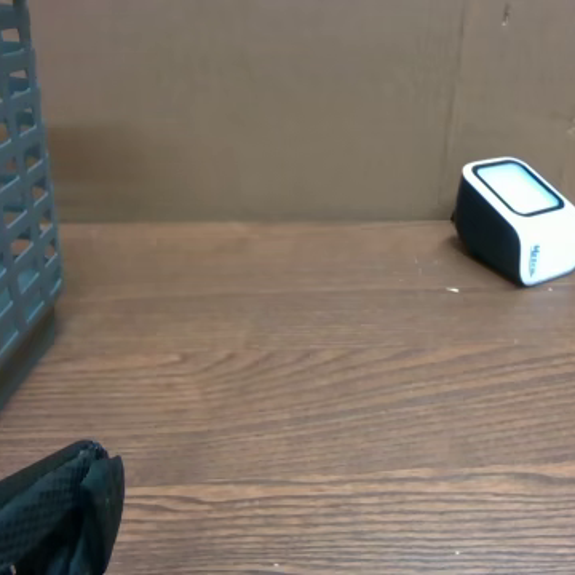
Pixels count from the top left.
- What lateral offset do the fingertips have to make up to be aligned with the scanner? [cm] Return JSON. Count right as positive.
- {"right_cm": 14.5}
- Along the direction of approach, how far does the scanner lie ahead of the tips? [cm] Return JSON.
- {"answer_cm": 38.4}
